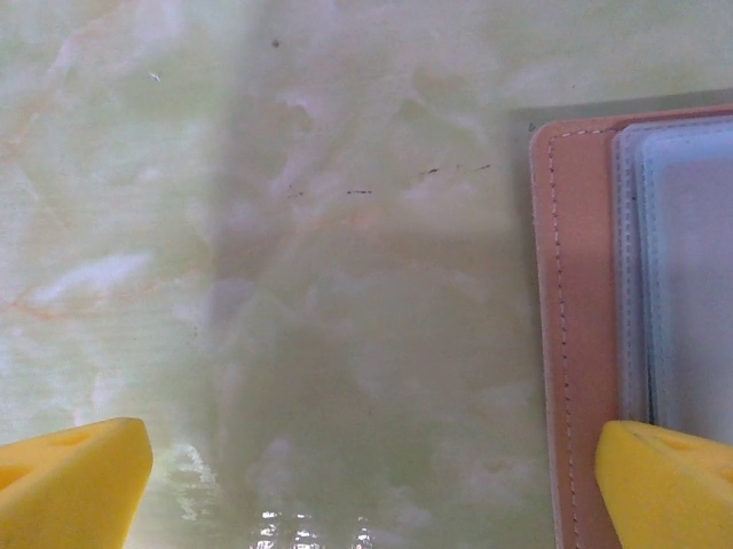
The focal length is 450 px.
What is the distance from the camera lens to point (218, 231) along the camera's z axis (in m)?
0.105

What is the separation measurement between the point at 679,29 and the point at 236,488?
0.143 m

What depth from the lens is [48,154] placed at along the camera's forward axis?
0.355 feet

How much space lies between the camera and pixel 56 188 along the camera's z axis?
0.108 metres

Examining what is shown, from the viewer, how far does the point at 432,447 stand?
100mm

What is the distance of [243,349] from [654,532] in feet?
0.280

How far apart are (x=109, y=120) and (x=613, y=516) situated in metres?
0.139

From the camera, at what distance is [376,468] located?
10.1 cm

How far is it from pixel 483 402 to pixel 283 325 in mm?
48

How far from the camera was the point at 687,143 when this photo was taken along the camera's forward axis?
9.0 cm

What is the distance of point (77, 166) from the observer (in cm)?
10.7

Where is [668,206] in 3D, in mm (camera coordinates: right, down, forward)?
(63, -14, 93)

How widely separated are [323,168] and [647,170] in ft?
0.227

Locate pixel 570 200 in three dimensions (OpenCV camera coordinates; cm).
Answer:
(4.5, -1.6, 9.8)

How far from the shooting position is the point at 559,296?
0.322ft

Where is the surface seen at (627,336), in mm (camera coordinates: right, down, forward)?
(56, 13, 95)

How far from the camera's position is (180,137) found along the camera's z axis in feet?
0.346

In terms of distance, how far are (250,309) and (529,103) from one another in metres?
0.078
